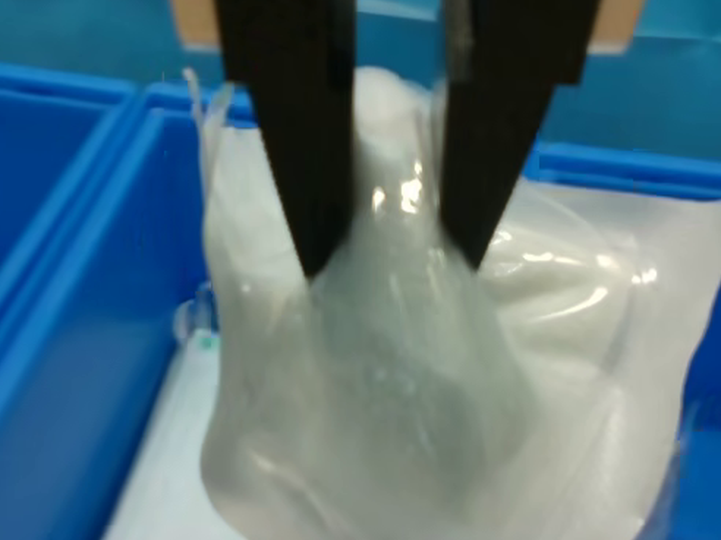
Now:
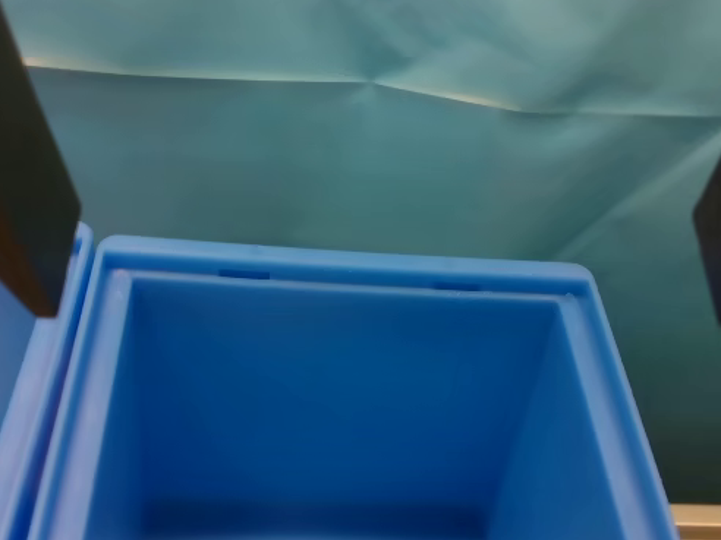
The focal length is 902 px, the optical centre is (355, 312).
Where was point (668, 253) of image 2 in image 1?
out of view
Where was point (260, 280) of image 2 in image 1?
[650, 183]
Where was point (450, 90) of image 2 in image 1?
out of view
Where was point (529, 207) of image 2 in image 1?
out of view
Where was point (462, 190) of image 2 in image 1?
out of view
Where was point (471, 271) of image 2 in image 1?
out of view
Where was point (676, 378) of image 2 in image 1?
out of view
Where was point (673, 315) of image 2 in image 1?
out of view
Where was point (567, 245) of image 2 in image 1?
out of view
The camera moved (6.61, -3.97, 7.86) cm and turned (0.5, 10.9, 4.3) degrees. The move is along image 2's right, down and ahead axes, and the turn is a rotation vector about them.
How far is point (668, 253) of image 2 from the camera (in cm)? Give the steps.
In image 1: out of view, so can't triangulate
Depth by eye ~ 47.2 cm
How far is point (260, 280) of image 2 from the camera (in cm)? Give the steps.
In image 1: (650, 183)
Lens distortion: small
With the camera's turn undone = (650, 183) rotated by (-0.5, -10.9, -4.3) degrees = (459, 182)
Parallax in x = 459 - 260 = 199 px
Pixels from centre = 459 - 355 = 104 px
Depth = (focal length * move right - pixels from centre * move ahead) / parallax = (902 * 6.61 - 104 * 7.86) / 199 = (5962.22 - 817.44) / 199 = 5144.78 / 199 = 25.9 cm
